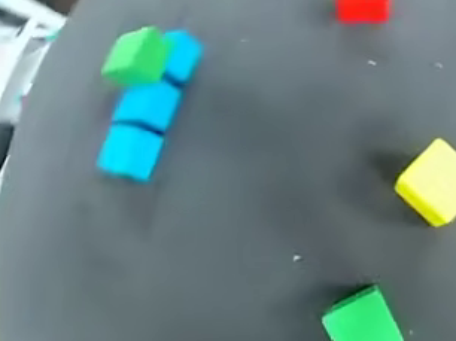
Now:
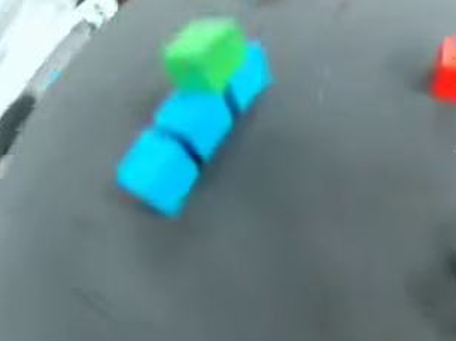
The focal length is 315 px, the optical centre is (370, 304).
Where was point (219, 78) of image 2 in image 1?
[153, 72]
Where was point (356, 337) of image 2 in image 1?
[301, 235]
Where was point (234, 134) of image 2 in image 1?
[183, 103]
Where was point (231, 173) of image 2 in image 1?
[186, 134]
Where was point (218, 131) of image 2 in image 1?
[169, 105]
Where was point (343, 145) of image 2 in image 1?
[268, 86]
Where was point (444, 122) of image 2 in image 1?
[355, 43]
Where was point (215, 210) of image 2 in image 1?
[180, 166]
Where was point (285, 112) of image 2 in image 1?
[218, 73]
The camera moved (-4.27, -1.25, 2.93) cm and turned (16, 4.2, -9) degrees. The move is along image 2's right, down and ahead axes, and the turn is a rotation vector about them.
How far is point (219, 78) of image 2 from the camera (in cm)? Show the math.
Same point in image 1: (153, 72)
Lens distortion: too large to triangulate
Depth by eye ≈ 11.2 cm
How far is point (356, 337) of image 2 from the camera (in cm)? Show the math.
Same point in image 1: (301, 235)
Lens distortion: small
Without the rotation = (301, 235) rotated by (-16, -4.2, 9) degrees = (283, 312)
Parallax in x = 283 − 356 = -73 px
Pixels from centre = 283 − 370 = -87 px
Depth = (focal length × move right − pixels from centre × move ahead) ÷ parallax = (315 × (-4.27) − (-87) × 2.93) ÷ (-73) = (-1345.05 − (-254.91)) ÷ (-73) = -1090.14 ÷ (-73) = 14.9 cm
